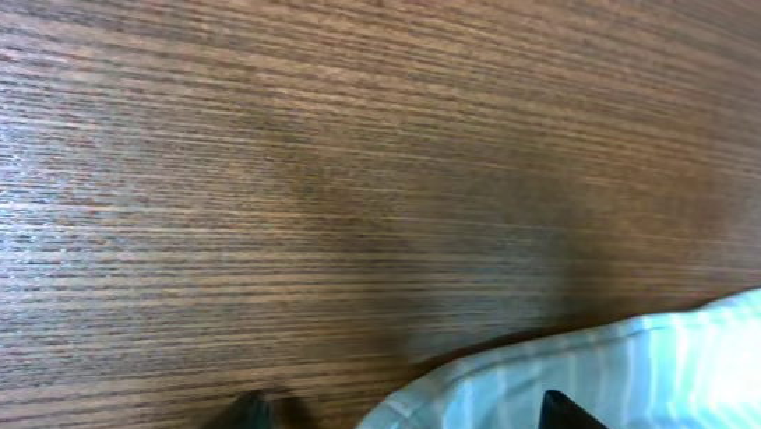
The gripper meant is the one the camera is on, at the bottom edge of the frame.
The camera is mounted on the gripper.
In this image, is the striped cloth at (717, 383) less than 24 cm from the tips of the fingers?
yes
